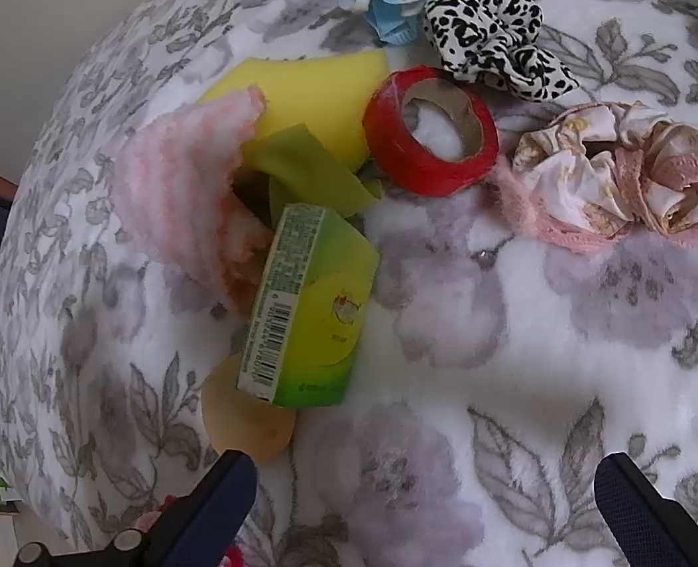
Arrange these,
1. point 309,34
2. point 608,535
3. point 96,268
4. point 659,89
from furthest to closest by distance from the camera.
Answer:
1. point 96,268
2. point 309,34
3. point 659,89
4. point 608,535

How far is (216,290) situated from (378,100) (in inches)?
3.74

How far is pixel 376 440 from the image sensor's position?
149 mm

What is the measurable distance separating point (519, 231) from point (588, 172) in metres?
0.04

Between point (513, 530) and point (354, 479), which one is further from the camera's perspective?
point (354, 479)

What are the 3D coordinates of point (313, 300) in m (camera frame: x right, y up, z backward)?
(-0.011, -0.005, -0.128)

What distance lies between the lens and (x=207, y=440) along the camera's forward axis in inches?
7.33

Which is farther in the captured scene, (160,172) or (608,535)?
(160,172)

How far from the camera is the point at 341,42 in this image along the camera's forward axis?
22.4 cm

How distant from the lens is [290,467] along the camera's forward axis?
0.531ft

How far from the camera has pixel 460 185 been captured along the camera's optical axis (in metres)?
0.14

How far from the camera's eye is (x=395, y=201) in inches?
6.83

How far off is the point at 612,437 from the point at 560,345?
1.53 inches

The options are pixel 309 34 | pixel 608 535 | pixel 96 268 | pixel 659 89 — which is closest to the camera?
pixel 608 535

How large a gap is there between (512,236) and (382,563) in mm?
140

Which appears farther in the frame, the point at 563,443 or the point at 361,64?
the point at 361,64

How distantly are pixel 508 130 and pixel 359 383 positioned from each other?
0.412 ft

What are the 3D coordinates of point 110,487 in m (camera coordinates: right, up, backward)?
(-0.170, -0.128, -0.218)

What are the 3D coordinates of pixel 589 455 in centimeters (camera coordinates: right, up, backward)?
(8.2, -5.9, -11.3)

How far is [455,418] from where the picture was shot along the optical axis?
5.45 inches

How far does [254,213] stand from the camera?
0.522 feet

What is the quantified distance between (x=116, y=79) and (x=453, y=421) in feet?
1.69

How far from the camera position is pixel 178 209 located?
148 millimetres
